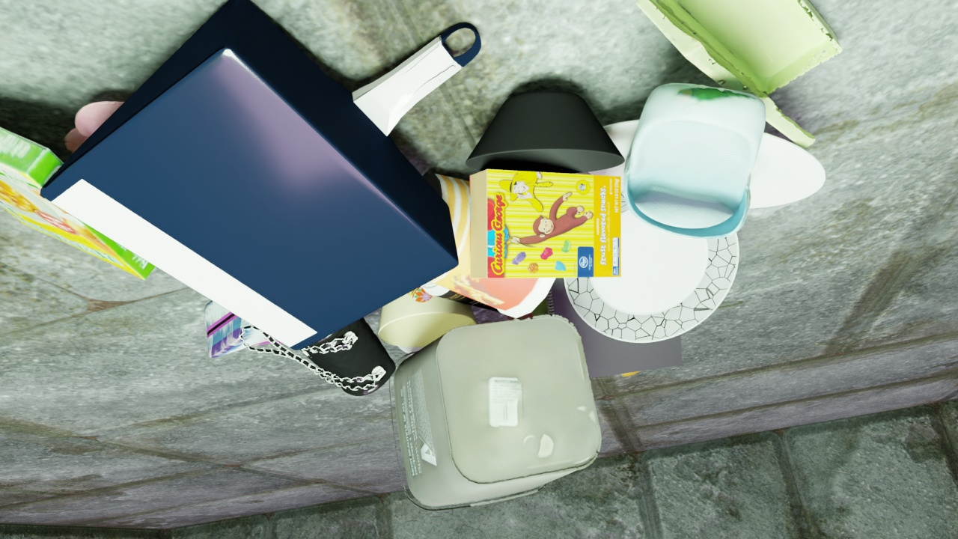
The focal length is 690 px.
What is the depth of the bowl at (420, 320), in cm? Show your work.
Endpoints: (383, 342), (465, 304)
Physical size ≈ 10.8 cm
Size in pixels = √((465 − 383)² + (342 − 304)²) = 90 px
Depth = focal length × physical size ÷ size in pixels = 690 × 10.8 ÷ 90 = 82.8 cm
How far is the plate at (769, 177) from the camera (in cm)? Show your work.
Endpoints: (609, 137), (823, 185)
Physical size ≈ 19.3 cm
Size in pixels = √((823 − 609)² + (185 − 137)²) = 219 px
Depth = focal length × physical size ÷ size in pixels = 690 × 19.3 ÷ 219 = 60.8 cm
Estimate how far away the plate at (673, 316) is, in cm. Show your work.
Endpoints: (569, 303), (739, 257)
Physical size ≈ 19.1 cm
Size in pixels = √((739 − 569)² + (303 − 257)²) = 176 px
Depth = focal length × physical size ÷ size in pixels = 690 × 19.1 ÷ 176 = 74.9 cm
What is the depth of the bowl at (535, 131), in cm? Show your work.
Endpoints: (466, 160), (623, 161)
Physical size ≈ 12.3 cm
Size in pixels = √((623 − 466)² + (161 − 160)²) = 157 px
Depth = focal length × physical size ÷ size in pixels = 690 × 12.3 ÷ 157 = 54.1 cm
